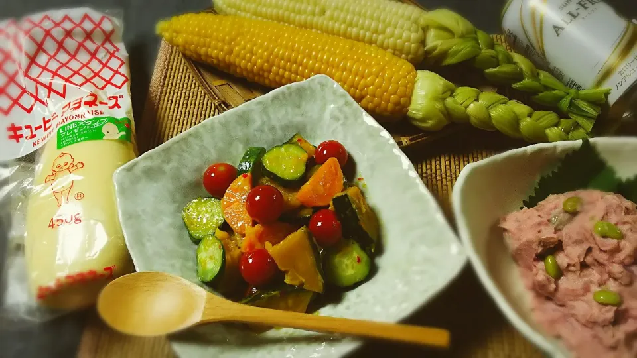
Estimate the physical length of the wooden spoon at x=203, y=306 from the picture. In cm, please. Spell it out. Nineteen centimetres
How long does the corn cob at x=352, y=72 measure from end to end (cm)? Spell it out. Thirty-three centimetres
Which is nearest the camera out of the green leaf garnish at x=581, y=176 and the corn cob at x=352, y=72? The green leaf garnish
